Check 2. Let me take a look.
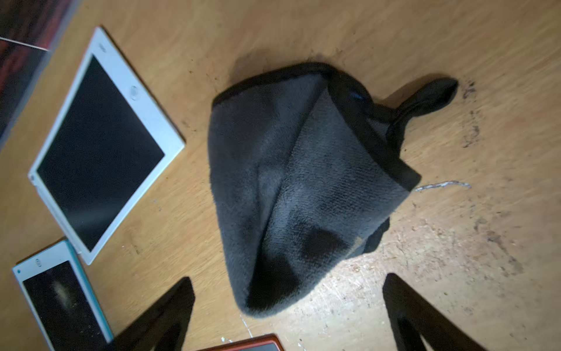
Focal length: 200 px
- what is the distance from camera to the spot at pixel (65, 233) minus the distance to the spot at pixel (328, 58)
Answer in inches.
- 5.2 inches
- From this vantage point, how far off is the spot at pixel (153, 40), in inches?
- 7.9 inches
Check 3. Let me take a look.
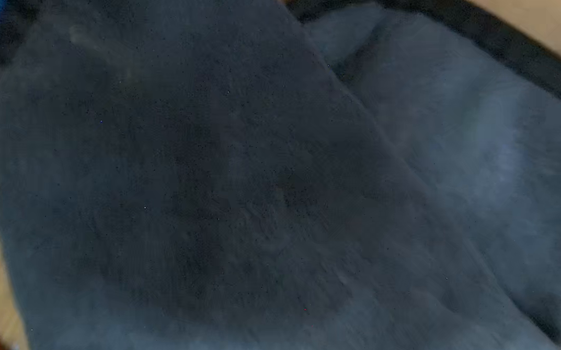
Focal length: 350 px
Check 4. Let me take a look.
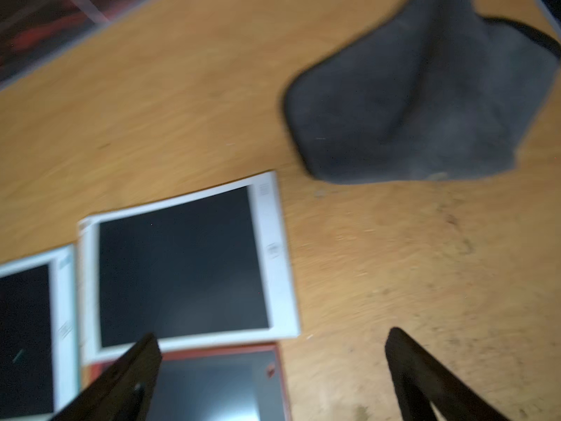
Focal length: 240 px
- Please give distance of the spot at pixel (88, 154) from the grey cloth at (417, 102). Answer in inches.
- 15.2 inches
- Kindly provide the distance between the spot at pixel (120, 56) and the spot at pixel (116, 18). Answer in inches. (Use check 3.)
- 0.4 inches
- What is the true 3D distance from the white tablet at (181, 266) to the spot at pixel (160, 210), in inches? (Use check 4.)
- 2.6 inches
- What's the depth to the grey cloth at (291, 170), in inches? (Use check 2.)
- 5.6 inches
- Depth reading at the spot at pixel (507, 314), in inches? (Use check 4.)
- 8.1 inches
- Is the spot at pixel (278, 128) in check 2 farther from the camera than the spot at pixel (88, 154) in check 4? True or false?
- false
